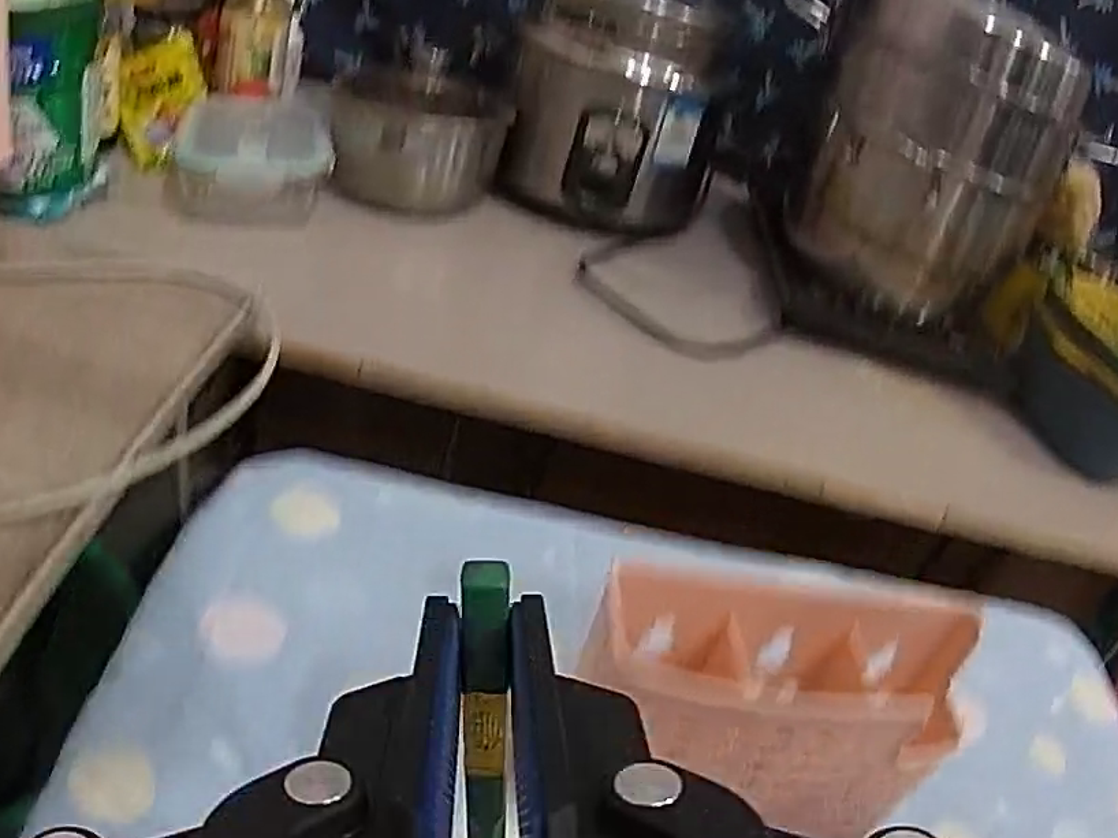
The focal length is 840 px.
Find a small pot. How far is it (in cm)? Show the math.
Position in the image: (416, 140)
Edge pixels: (332, 135), (501, 150)
Size in pixels = √((501 − 332)² + (150 − 135)²) = 170 px
Real size ≈ 16.8 cm
Depth = focal length × real size ÷ size in pixels = 840 × 16.8 ÷ 170 = 83.0 cm
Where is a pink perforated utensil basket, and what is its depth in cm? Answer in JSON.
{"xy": [811, 700], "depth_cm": 28.9}
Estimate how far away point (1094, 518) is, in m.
0.639
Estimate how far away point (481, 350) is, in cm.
64.5
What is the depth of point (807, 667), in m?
0.363
